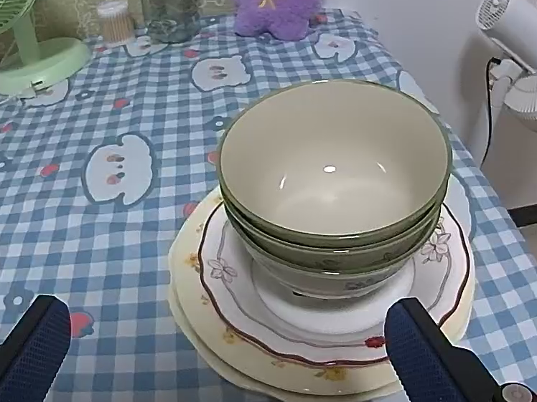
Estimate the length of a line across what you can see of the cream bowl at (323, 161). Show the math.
True size ≈ 12.4 cm
Opposite edges: (217, 163), (451, 163)
Size in pixels = 451 − 217 = 234 px
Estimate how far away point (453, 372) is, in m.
0.08
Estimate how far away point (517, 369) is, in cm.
23.7
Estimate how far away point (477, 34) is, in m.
0.78
